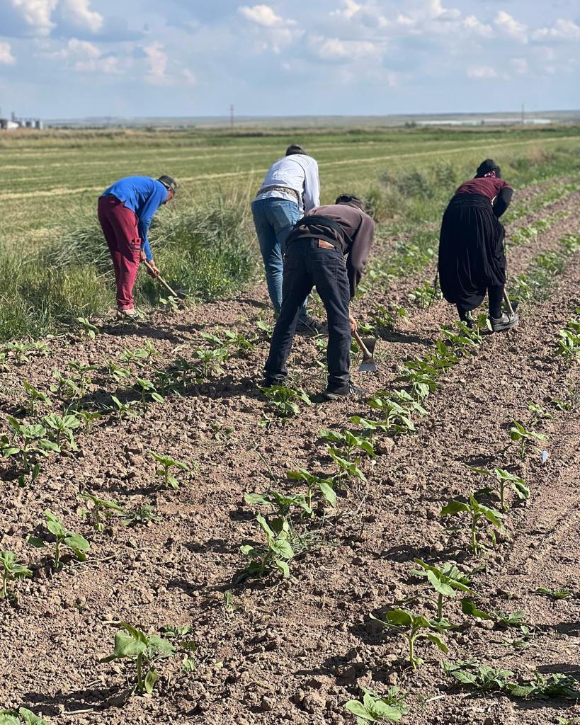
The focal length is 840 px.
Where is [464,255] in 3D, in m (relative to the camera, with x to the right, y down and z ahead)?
(1.61, -0.99, 7.75)

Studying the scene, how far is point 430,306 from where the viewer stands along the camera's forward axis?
9.20 metres

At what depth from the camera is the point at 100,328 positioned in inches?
311

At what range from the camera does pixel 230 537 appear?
430 centimetres

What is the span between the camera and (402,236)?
46.5ft

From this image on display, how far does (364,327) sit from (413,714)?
186 inches

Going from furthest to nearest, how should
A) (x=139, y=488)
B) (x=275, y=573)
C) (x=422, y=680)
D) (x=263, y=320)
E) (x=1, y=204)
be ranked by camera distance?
1. (x=1, y=204)
2. (x=263, y=320)
3. (x=139, y=488)
4. (x=275, y=573)
5. (x=422, y=680)

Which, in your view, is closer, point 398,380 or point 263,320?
point 398,380

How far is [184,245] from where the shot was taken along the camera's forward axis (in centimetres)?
1053

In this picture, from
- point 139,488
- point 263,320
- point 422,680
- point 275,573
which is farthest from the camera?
point 263,320

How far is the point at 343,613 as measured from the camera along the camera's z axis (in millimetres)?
3643

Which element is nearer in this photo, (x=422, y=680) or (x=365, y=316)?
(x=422, y=680)

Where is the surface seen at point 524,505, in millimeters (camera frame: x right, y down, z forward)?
(1280, 783, 4602)

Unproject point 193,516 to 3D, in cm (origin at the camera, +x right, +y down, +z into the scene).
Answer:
(-51, 82, 450)

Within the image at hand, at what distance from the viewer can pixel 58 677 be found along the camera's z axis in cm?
326

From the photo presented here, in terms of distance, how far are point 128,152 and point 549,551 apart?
4967 centimetres

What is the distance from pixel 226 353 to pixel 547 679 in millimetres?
3844

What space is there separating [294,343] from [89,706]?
4.83m

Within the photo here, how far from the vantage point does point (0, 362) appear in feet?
21.9

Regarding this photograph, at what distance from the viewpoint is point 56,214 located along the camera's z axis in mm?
14148

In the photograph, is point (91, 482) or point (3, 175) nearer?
point (91, 482)

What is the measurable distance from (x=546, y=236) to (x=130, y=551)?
38.9 ft

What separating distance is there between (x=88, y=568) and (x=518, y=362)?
14.5ft
